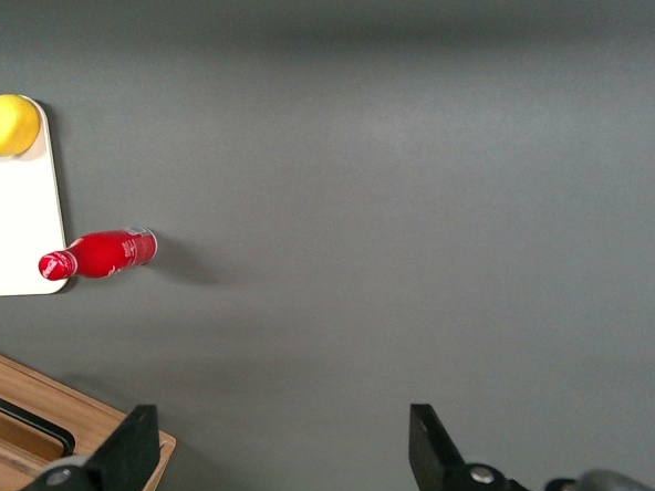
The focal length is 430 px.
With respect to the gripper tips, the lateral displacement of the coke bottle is 21 centimetres to the left.
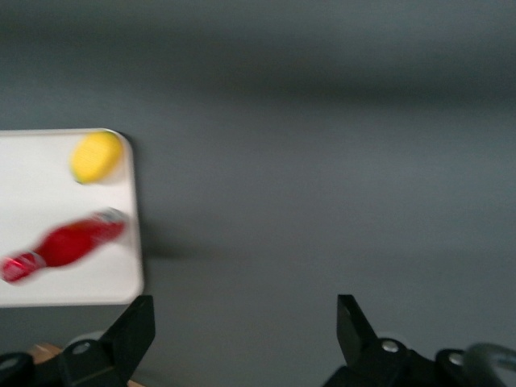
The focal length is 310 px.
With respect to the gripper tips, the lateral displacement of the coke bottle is 21 centimetres to the left.
